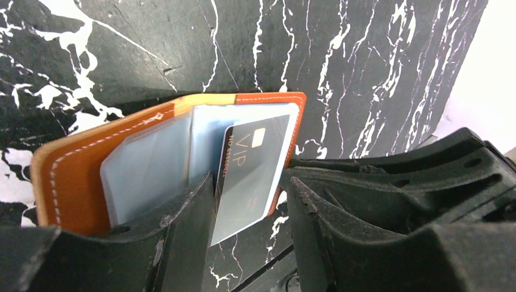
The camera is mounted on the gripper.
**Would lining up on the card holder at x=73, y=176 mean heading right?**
no

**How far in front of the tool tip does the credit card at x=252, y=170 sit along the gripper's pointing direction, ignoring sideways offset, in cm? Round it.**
1

